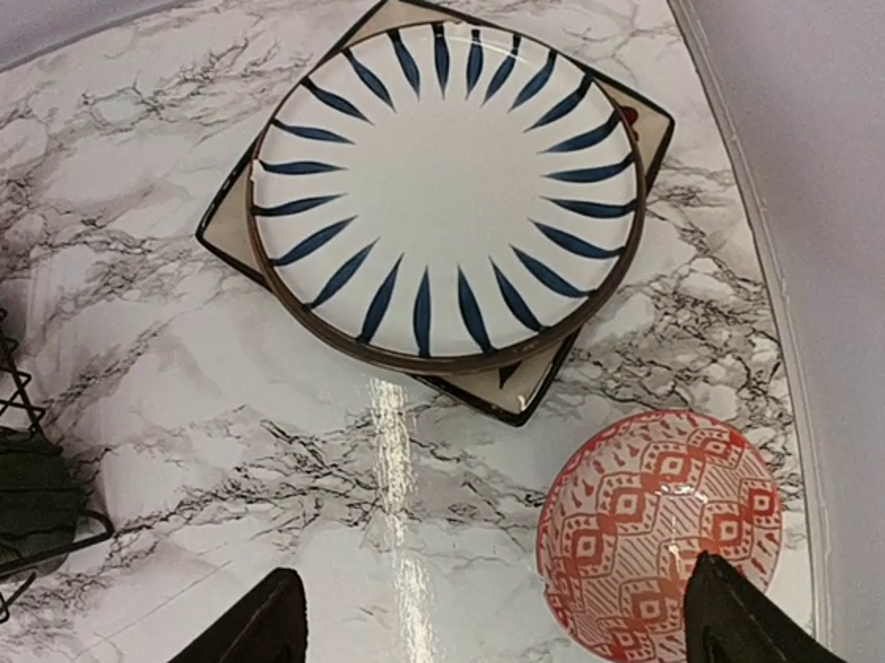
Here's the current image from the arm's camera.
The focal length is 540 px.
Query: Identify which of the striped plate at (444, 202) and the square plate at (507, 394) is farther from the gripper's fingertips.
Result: striped plate
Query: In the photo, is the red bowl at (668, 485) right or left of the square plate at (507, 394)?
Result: right
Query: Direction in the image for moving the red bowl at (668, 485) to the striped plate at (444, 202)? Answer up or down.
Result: up
